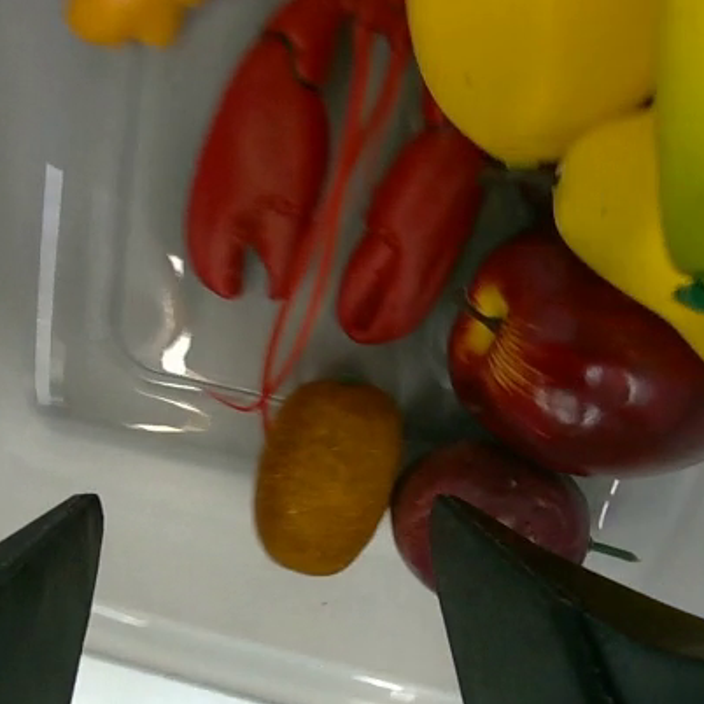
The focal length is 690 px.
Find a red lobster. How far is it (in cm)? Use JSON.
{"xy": [258, 198], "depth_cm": 22.8}
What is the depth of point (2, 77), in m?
0.254
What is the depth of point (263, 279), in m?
0.257
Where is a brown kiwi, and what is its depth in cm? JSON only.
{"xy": [328, 464], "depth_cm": 21.7}
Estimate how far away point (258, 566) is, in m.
0.297
